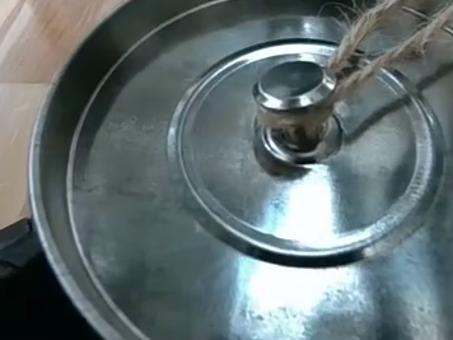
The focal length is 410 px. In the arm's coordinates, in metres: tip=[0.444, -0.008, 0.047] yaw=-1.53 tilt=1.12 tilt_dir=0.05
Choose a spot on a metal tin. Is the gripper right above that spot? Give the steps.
Metal tin: at (313, 147)
Spot straight below the gripper: (290, 195)
Error right in the picture ≈ 0.005 m
Error up in the picture ≈ -0.001 m
Picture right, in the arm's axes = (cos(yaw), sin(yaw)) = (cos(-1.53), sin(-1.53)) = (0.041, -0.999)
Picture up, in the arm's axes = (-sin(yaw), cos(yaw)) = (0.999, 0.041)
Move = error right × picture right + error up × picture up = 0.005 × (0.041, -0.999) + (-0.001) × (0.999, 0.041) = (-0.001, -0.005) m
New position = tip + move = (0.444, -0.008) + (-0.001, -0.005) = (0.443, -0.013) m
Length of the move = √((-0.001)² + (-0.005)²) = 0.005 m
Lined up (within 0.02 m)? 0.005 < 0.02, so yes
